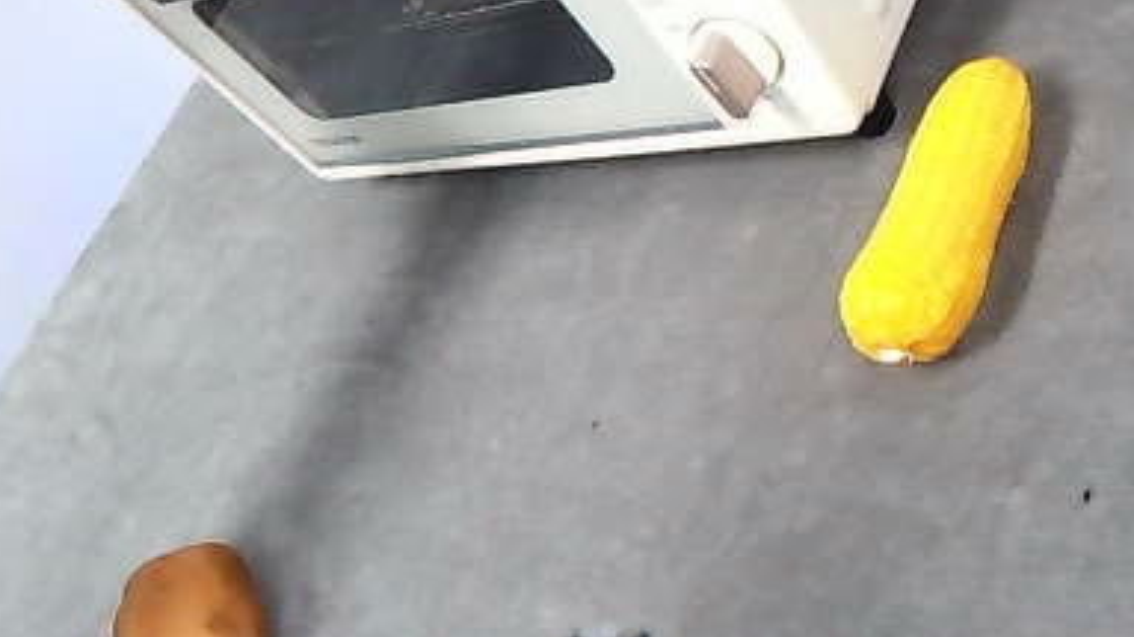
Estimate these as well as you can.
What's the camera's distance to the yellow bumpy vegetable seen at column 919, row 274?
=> 45.0 centimeters
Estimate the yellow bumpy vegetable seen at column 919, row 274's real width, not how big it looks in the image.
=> 3.9 centimeters
